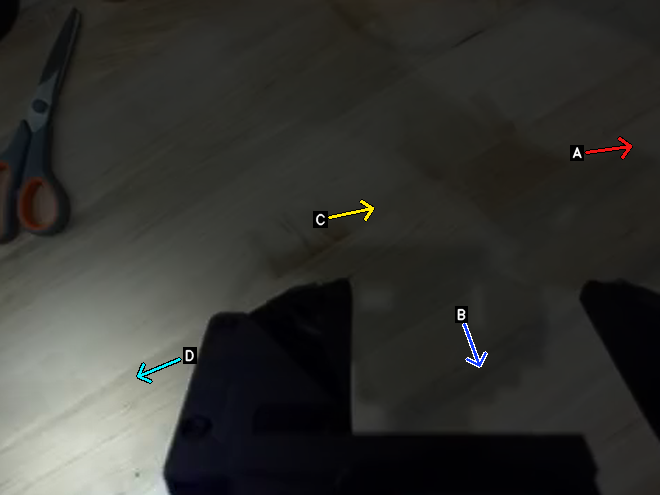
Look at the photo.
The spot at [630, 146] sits 41.7 cm from the camera.
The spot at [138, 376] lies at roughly 42.4 cm from the camera.
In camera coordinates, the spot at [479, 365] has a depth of 40.8 cm.
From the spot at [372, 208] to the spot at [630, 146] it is 22.1 cm.
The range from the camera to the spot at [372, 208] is 42.5 cm.
